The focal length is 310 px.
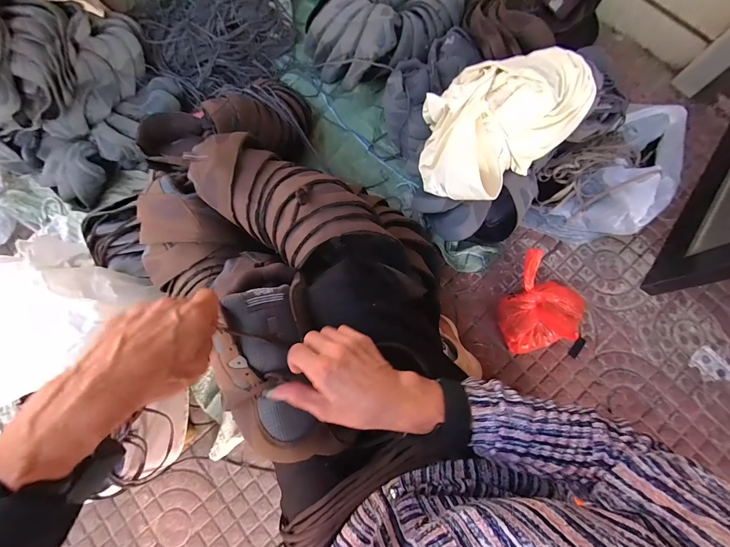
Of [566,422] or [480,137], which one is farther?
[480,137]

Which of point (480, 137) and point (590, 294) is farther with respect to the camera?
point (590, 294)

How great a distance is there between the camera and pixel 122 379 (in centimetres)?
19.3

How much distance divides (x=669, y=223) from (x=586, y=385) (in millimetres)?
525

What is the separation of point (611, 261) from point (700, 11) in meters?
0.712

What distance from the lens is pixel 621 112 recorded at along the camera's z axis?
69.1 cm

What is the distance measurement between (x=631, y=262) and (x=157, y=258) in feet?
3.740

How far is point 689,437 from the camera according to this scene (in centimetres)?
75.8

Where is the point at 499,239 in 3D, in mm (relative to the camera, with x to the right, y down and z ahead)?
(369, -93, 848)

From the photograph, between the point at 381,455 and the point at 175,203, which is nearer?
the point at 381,455

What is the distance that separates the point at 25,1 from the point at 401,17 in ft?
3.096

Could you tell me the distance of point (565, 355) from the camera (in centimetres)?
80.2

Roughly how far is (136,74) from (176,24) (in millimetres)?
248

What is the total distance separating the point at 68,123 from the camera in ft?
2.712

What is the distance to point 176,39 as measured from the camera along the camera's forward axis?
3.260 ft

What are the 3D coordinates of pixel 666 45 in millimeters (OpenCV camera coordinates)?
(918, -697, 944)

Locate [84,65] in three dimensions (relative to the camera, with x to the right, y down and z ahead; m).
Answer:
(-0.759, -0.564, 0.838)

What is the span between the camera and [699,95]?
997mm

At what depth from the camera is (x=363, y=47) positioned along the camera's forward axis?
2.881 ft

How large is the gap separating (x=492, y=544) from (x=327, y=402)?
0.152 meters

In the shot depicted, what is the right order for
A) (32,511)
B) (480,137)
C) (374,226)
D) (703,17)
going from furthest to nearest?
(703,17), (480,137), (374,226), (32,511)

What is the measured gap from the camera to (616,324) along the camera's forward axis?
0.819m

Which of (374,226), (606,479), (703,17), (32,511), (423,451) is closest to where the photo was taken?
(32,511)
